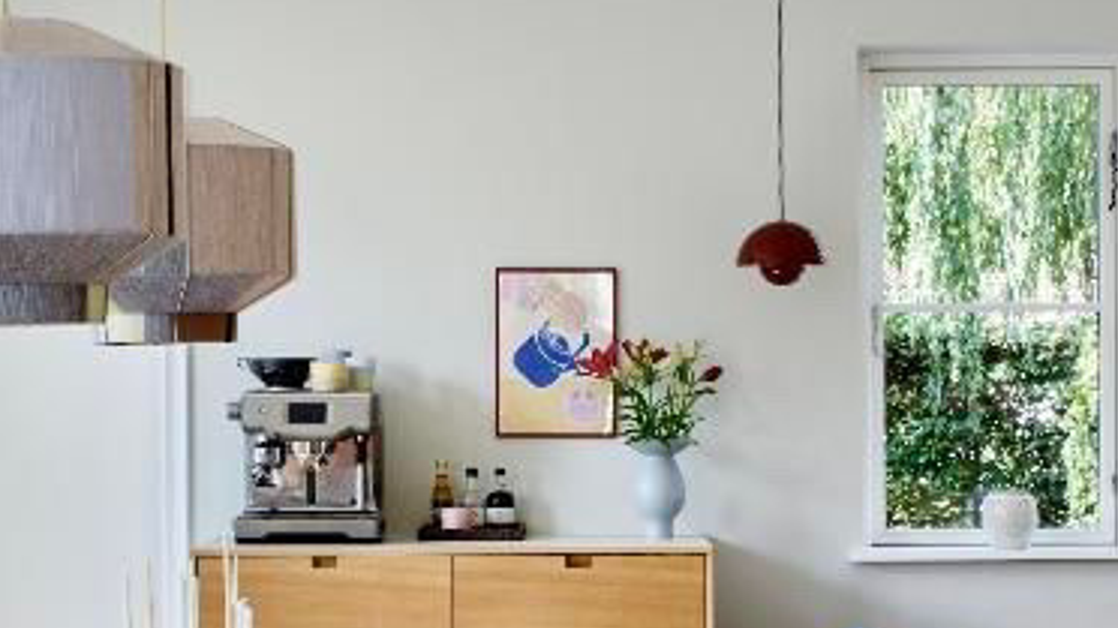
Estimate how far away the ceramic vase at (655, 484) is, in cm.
774.6
